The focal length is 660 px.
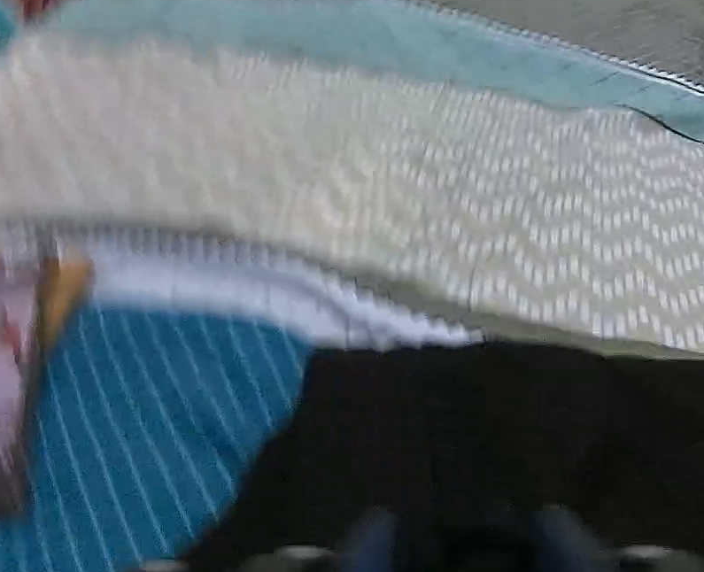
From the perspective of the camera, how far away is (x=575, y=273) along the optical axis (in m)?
0.34

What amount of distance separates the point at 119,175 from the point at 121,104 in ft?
0.38

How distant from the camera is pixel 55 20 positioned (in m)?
0.62

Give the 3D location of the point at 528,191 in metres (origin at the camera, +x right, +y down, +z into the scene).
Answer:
(0.108, -0.060, 0.398)

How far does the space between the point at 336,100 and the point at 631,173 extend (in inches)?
8.84

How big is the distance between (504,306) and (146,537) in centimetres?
19.9

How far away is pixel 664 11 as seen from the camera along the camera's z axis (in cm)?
55.9

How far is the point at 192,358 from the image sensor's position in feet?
0.95

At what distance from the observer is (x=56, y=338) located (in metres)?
0.30

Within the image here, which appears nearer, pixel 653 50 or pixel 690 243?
pixel 690 243

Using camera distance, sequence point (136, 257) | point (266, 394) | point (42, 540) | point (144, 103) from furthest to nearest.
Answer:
1. point (144, 103)
2. point (136, 257)
3. point (266, 394)
4. point (42, 540)

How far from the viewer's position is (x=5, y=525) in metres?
0.23

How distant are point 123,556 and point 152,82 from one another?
0.41 m

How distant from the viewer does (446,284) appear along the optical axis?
0.33 m

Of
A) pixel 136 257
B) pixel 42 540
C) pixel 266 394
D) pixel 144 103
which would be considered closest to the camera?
pixel 42 540

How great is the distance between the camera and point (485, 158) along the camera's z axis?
16.76 inches

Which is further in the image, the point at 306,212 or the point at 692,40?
the point at 692,40

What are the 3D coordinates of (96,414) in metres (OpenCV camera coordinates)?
(-0.113, 0.052, 0.268)

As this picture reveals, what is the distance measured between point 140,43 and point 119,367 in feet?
1.33

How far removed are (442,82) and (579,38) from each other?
0.14 m

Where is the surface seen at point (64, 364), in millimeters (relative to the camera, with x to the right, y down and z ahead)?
(-139, 33, 292)

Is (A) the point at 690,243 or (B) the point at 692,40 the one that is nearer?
(A) the point at 690,243

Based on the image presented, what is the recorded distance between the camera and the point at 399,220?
0.37 m
